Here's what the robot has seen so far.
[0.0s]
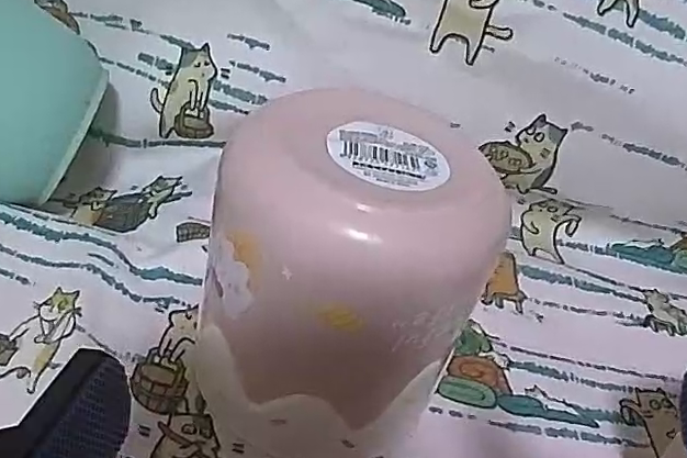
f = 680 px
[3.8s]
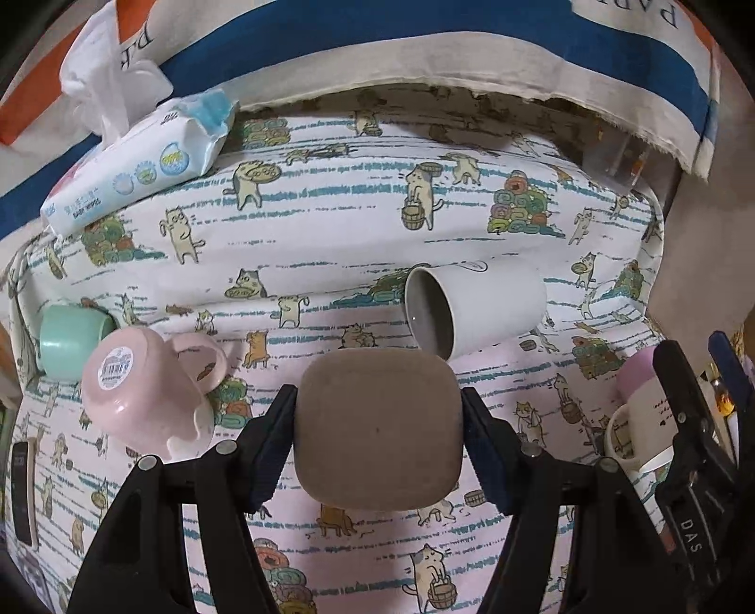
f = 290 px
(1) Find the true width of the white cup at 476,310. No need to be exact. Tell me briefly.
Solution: I'd estimate 6 centimetres.
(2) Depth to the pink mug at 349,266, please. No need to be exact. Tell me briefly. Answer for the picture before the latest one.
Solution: It's about 16 centimetres away.
